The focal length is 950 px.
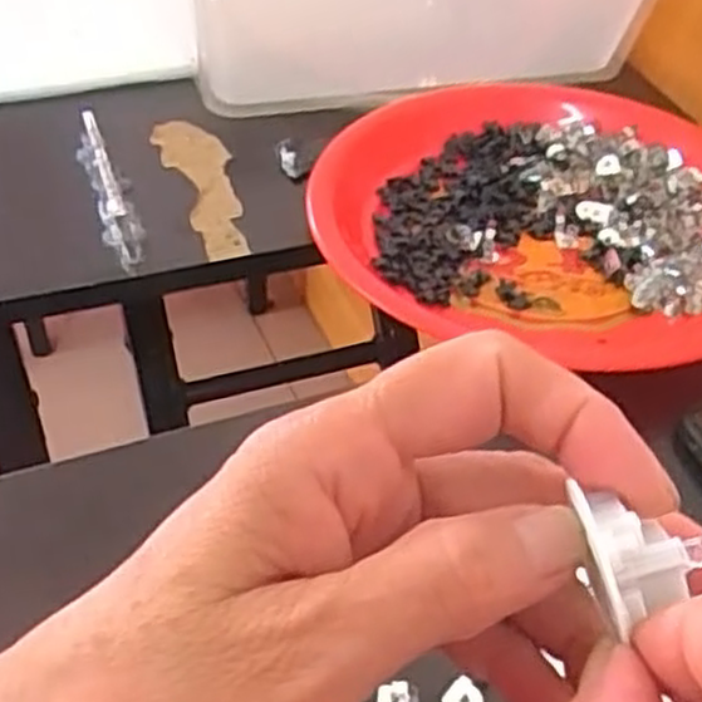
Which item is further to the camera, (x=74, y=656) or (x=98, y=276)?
(x=98, y=276)

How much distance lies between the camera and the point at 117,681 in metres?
0.154

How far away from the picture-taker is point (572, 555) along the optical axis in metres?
0.173

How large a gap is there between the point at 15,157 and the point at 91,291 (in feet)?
0.396

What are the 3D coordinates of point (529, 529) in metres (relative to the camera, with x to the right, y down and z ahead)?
(0.033, 0.033, 0.172)

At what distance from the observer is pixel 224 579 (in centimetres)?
15.9

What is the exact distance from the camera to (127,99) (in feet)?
1.878

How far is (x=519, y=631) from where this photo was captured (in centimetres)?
19.9

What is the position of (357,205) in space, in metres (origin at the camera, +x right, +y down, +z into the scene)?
(0.003, -0.075, 0.492)

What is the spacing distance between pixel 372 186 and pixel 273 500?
35.4 centimetres

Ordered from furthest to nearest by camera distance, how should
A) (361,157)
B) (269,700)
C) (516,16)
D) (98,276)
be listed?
(516,16), (361,157), (98,276), (269,700)

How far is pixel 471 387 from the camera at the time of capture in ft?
0.583

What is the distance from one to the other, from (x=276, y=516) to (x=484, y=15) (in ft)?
1.664

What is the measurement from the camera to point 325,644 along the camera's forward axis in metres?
0.153

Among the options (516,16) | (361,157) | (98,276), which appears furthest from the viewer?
(516,16)

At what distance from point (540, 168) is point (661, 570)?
37.2cm

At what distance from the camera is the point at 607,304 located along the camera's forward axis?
447 millimetres

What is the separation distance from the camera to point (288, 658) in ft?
0.499

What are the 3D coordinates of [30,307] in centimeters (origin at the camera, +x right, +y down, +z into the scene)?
(-15.1, -2.1, 44.2)

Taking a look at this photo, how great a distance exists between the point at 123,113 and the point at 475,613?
476 mm

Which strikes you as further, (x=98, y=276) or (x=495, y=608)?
(x=98, y=276)

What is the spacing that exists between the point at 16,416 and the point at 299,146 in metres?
0.211

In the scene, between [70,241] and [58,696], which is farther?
[70,241]
